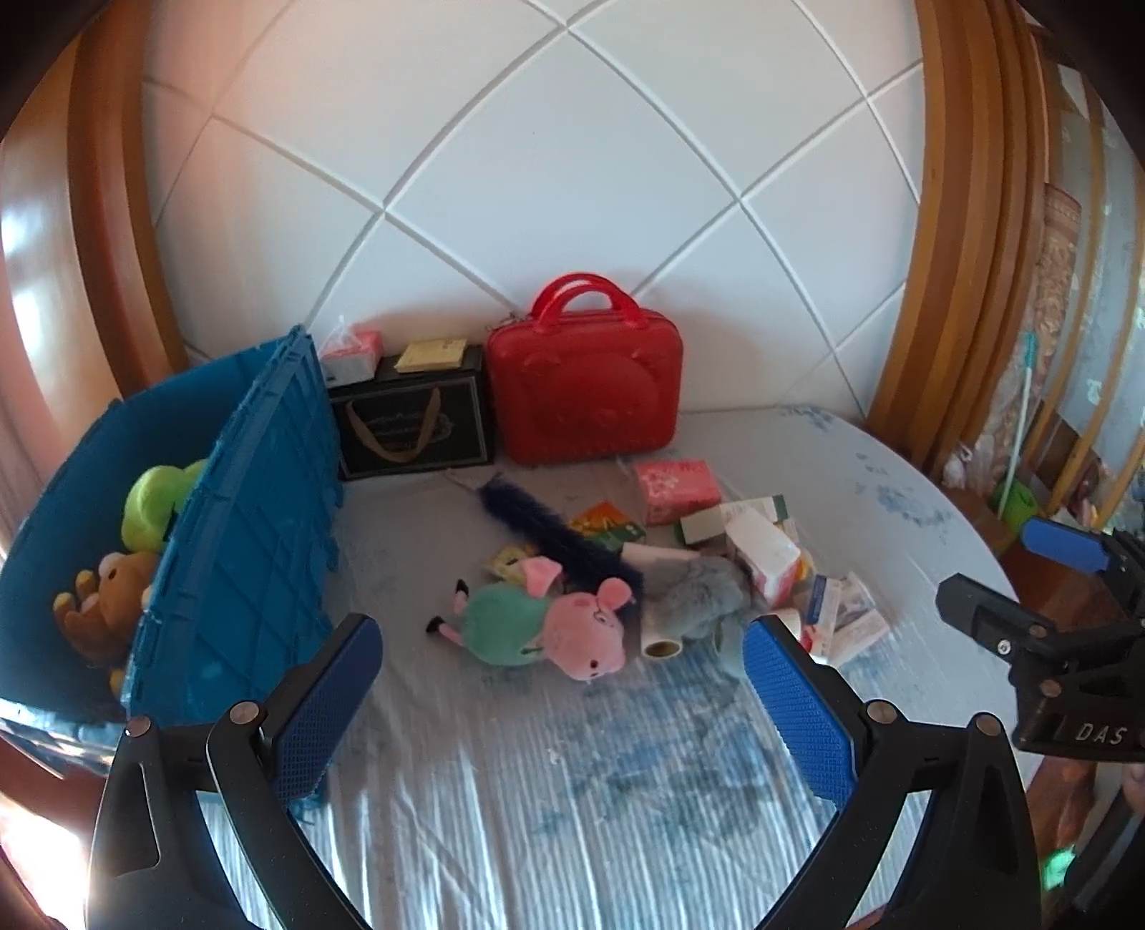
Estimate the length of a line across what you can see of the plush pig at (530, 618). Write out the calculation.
Physical size: about 12.0 cm
Opposite edges: (522, 664), (541, 557)
Size in pixels = sqrt((541 - 522)^2 + (664 - 557)^2) = 109 px
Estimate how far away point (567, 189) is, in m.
0.583
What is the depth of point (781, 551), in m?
0.439
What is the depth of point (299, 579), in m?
0.359
